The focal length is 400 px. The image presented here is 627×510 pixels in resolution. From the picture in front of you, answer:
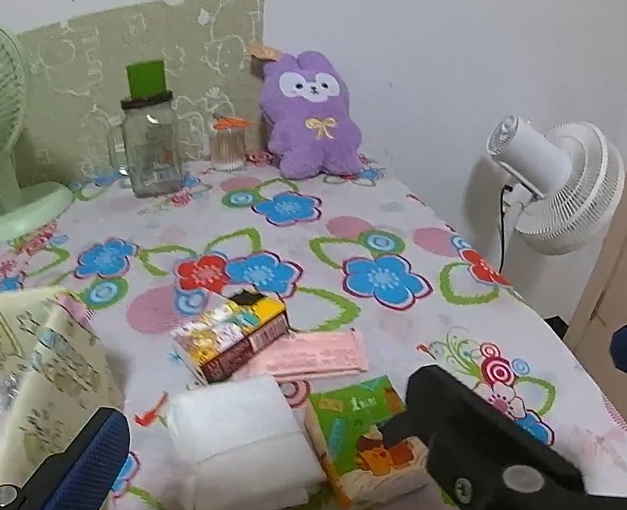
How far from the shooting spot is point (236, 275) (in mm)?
362

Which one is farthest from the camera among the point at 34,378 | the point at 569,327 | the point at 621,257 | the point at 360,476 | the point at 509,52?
the point at 569,327

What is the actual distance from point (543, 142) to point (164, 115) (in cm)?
62.8

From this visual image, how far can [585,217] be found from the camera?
1.889 feet

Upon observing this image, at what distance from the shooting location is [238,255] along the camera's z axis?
38.9 cm

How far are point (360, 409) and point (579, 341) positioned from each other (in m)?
1.331

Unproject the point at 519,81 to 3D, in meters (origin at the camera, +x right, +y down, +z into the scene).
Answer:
(0.452, -0.389, 0.737)

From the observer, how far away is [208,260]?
0.383 meters

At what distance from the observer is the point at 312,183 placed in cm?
55.3

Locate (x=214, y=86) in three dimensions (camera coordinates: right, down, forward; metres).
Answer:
(-0.157, -0.277, 0.599)

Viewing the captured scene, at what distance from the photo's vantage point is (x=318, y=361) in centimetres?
26.2

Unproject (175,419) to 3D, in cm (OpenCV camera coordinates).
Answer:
(-8.0, 9.5, 20.8)

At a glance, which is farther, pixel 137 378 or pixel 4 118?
pixel 4 118

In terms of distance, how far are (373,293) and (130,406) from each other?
0.216 meters

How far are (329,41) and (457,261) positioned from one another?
0.445 metres

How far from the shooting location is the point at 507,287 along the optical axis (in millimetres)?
354

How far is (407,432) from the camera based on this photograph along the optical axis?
200 millimetres

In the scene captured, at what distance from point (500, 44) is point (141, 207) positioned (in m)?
0.745

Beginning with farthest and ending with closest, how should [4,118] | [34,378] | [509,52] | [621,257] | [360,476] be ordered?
[621,257] > [509,52] > [4,118] > [360,476] > [34,378]

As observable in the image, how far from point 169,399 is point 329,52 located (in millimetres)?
596

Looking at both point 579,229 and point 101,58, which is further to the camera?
point 579,229

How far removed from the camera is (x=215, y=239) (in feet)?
1.365

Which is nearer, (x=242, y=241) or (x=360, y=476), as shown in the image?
(x=360, y=476)
